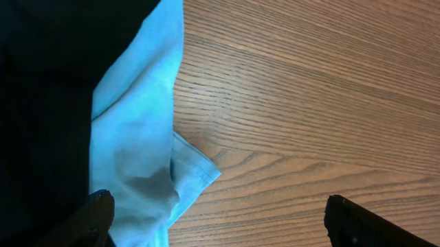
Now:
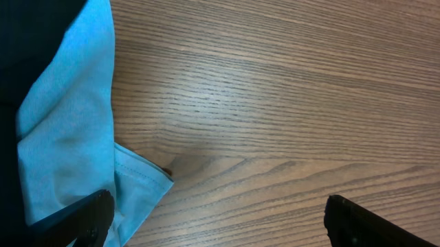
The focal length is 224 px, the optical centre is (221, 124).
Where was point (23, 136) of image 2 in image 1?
[96, 116]
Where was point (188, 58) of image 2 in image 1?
[244, 57]
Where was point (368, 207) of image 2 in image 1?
[383, 211]
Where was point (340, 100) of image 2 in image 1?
[370, 110]
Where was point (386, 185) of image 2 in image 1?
[400, 192]
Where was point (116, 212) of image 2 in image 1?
[171, 195]
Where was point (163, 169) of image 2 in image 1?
[211, 159]
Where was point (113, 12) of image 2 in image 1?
[184, 7]
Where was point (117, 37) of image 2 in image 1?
[185, 30]
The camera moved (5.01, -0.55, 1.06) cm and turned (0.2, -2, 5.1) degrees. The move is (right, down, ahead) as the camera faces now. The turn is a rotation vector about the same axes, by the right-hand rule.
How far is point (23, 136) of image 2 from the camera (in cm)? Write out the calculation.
In image 1: (96, 116)
Lens distortion: small
Corrected for the turn = (96, 116) rotated by (-0.2, 2, -5.1) degrees = (106, 128)
Shift in x = 106 - 23 = 83 px
Pixels from centre = 106 - 221 = -115 px
Depth = (focal length * move right - pixels from centre * move ahead) / shift = (224 * 5.01 - (-115) * 1.06) / 83 = (1122.24 - (-121.9)) / 83 = 1244.14 / 83 = 15.0 cm
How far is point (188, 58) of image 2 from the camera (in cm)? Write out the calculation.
In image 1: (244, 57)
Lens distortion: small
Corrected for the turn = (244, 57) rotated by (-0.2, 2, -5.1) degrees = (246, 55)
Shift in x = 246 - 188 = 58 px
Pixels from centre = 246 - 221 = 25 px
Depth = (focal length * move right - pixels from centre * move ahead) / shift = (224 * 5.01 - 25 * 1.06) / 58 = (1122.24 - 26.5) / 58 = 1095.74 / 58 = 18.9 cm
